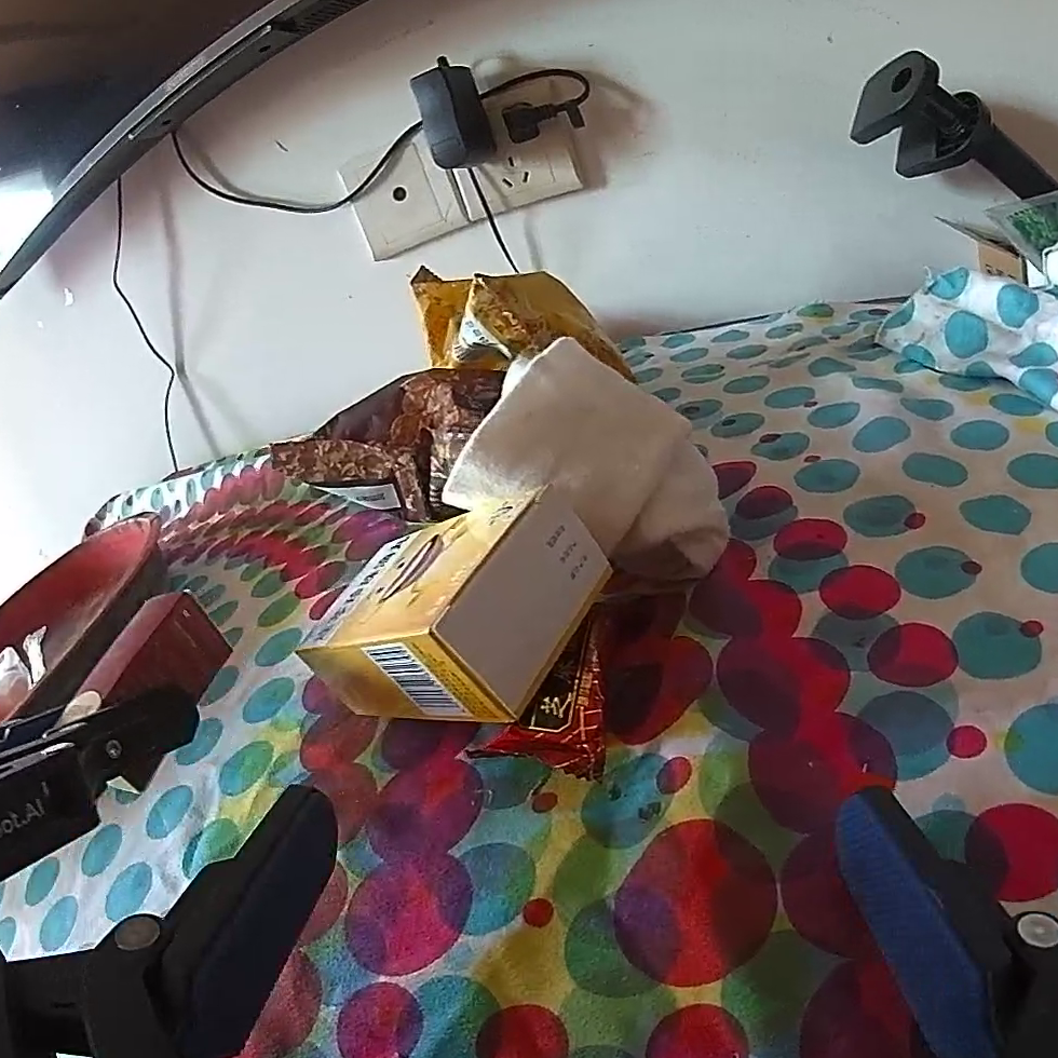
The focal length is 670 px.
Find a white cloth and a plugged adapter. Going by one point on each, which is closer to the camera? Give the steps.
White cloth: at (573, 428), depth ~ 17.1 cm
Plugged adapter: at (453, 116), depth ~ 31.9 cm
Comparison: 17.1 < 31.9
Closer: white cloth
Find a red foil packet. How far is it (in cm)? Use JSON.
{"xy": [561, 730], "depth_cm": 15.0}
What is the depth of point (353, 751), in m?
0.189
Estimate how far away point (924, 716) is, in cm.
13.5
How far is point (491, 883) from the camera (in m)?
0.138
